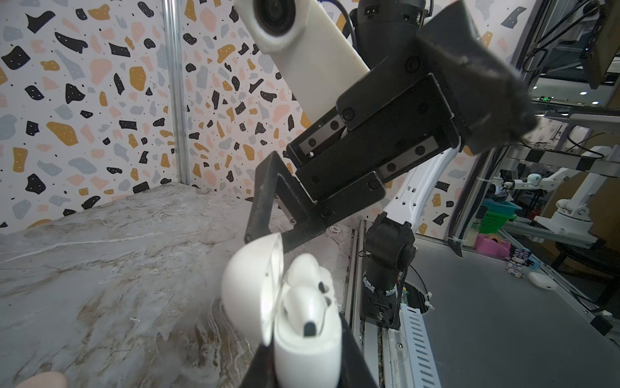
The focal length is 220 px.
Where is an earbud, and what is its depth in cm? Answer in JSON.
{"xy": [304, 299], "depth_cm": 6.7}
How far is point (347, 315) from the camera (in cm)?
40.7
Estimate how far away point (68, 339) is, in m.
0.298
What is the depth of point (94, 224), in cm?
53.4
